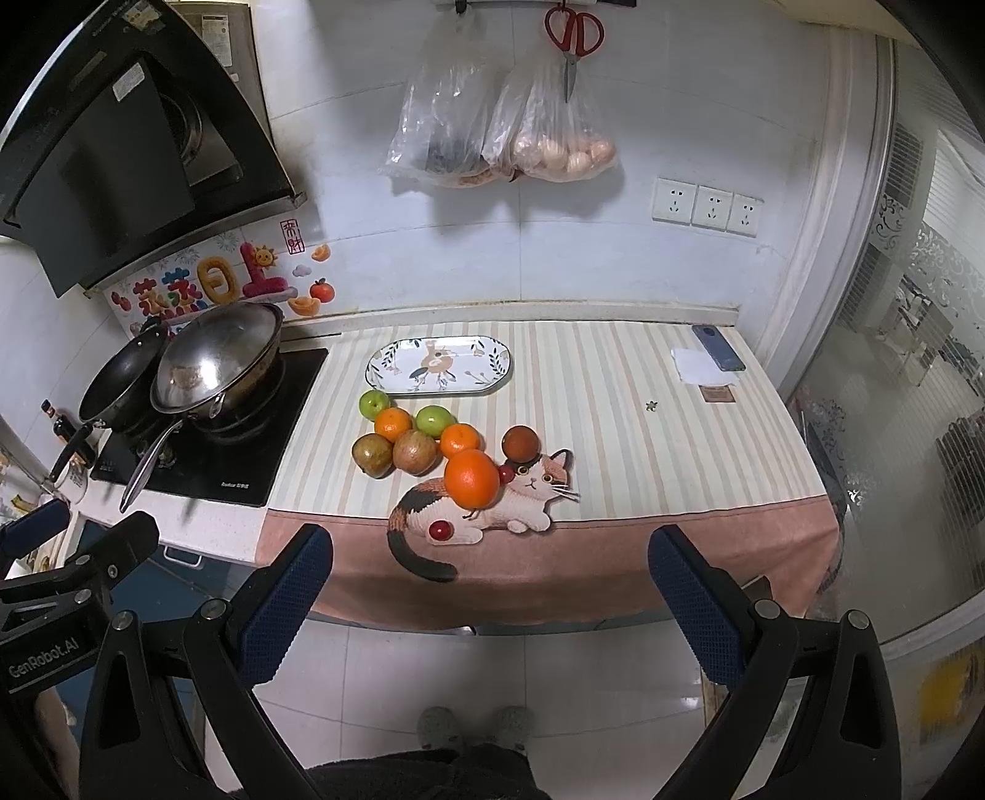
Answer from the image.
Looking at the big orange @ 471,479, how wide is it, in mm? about 76 mm
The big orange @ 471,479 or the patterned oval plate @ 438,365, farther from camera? the patterned oval plate
